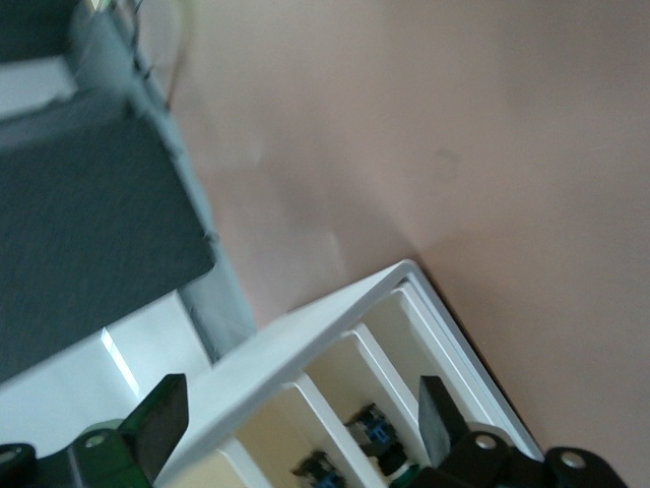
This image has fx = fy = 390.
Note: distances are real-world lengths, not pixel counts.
distance from pixel 201,60 to pixel 177,39 is roughly fifty-nine millimetres
The difference in camera distance, pixel 177,39 minus pixel 317,85, is one hundred forty-seven millimetres.
Depth-wise, of pixel 402,103 and pixel 596,250, the nearer is pixel 596,250.
The range from the camera to pixel 355,167 is three hundred eighty-six millimetres.
Measured point to point, pixel 175,73 and pixel 596,250 are five hundred sixty-eight millimetres apart.
The depth of pixel 201,60 is five hundred millimetres.
